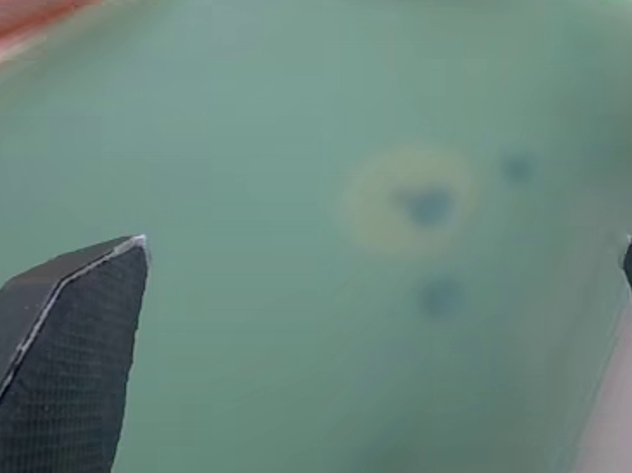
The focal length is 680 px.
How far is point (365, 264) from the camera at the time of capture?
0.175m

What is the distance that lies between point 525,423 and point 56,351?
0.342ft

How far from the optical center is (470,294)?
0.551 ft

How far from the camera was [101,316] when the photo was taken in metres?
0.085

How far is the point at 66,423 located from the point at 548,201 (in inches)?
5.91

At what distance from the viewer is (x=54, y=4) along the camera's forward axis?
25.6 centimetres

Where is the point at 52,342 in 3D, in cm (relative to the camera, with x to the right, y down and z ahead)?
(-2.7, 1.1, 7.2)

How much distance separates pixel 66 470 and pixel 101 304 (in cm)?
2.0

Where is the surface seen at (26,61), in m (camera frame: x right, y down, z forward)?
(-0.102, -0.062, 0.238)

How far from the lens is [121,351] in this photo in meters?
0.092

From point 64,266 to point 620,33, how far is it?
22.7cm

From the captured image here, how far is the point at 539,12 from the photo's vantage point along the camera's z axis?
252 mm

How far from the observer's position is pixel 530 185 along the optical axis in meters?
0.193

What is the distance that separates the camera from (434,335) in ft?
0.524

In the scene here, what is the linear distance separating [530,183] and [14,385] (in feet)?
0.523

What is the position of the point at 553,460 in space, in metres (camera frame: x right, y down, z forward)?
(0.048, 0.045, 0.138)

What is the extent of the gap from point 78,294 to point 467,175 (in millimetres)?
139

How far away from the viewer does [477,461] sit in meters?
0.138
